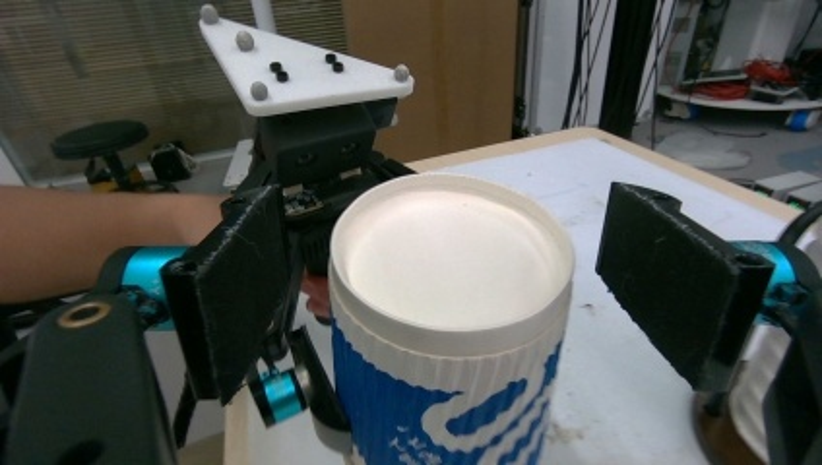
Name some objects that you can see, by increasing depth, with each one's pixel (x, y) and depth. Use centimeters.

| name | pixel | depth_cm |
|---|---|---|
| black round stool | [103, 140] | 160.2 |
| brown cardboard panel | [460, 55] | 183.4 |

